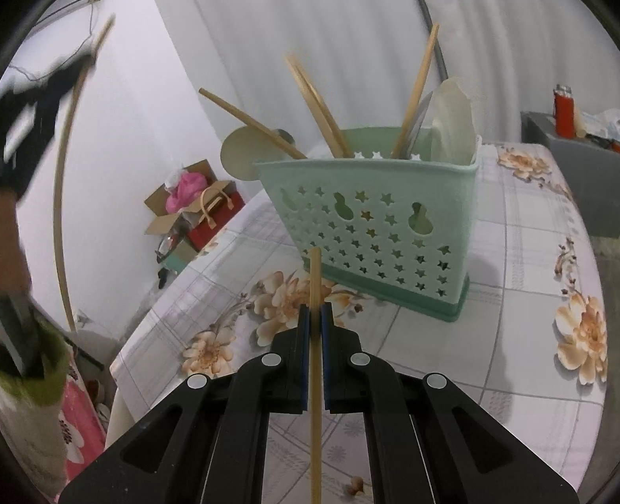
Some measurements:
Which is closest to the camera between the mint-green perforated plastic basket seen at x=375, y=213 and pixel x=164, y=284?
mint-green perforated plastic basket seen at x=375, y=213

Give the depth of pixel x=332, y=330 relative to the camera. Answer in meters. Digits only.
0.096

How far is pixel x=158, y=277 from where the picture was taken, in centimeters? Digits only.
142.8

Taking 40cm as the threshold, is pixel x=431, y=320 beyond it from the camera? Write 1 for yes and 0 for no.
0

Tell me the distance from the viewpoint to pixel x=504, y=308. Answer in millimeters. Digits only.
156

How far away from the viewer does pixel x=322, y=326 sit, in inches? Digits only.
3.9

